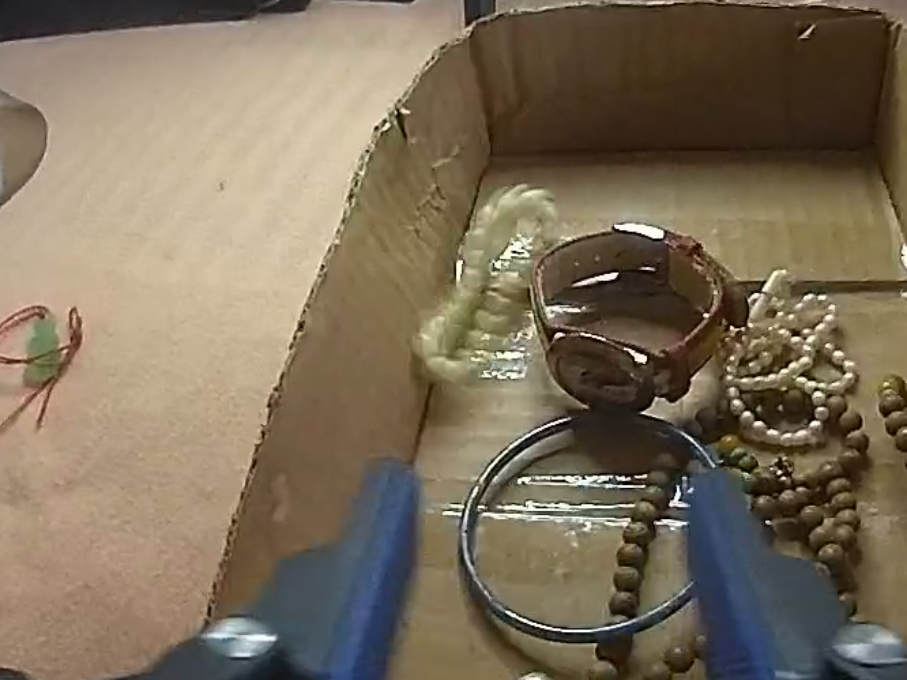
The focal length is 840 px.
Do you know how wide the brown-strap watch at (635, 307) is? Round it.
I'd estimate 6 centimetres.
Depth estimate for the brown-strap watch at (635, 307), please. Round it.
The camera is 26 centimetres from the brown-strap watch at (635, 307).
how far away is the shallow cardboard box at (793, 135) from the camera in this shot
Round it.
Around 31 centimetres.
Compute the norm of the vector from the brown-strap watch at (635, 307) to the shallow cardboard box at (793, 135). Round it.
It comes to 10 centimetres.
